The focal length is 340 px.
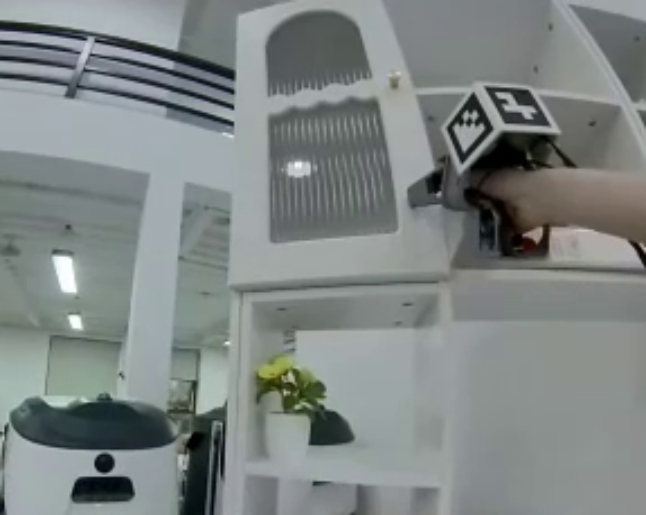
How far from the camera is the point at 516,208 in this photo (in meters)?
0.35

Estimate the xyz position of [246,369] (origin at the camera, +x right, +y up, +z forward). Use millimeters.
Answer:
(-103, -156, 451)

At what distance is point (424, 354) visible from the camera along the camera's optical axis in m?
0.54

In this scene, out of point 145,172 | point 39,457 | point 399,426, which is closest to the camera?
point 39,457

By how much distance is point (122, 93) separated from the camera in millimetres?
2165

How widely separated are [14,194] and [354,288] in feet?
9.43

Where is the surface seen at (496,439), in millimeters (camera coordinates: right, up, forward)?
(588, -535, 988)

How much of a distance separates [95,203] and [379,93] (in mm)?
2554

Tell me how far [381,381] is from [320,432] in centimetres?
39.9

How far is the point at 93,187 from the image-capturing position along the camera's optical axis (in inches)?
74.45

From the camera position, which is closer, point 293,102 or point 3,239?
point 293,102

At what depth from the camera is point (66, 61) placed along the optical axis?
1981 mm

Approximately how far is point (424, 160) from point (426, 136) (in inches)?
1.84

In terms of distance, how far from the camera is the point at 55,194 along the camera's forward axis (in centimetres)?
215.0

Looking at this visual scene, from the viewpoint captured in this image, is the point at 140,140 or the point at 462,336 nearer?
the point at 462,336

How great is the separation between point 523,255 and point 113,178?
6.951 ft

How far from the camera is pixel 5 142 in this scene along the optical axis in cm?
140.8

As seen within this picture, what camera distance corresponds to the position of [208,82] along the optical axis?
8.713 ft

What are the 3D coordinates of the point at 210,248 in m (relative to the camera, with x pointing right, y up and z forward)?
(-1.031, 0.114, 3.121)

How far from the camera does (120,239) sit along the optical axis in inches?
111.52

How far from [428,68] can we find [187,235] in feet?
7.55

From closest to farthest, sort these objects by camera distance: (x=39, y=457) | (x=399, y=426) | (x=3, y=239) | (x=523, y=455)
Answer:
(x=39, y=457), (x=523, y=455), (x=399, y=426), (x=3, y=239)

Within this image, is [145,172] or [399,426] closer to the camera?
[399,426]
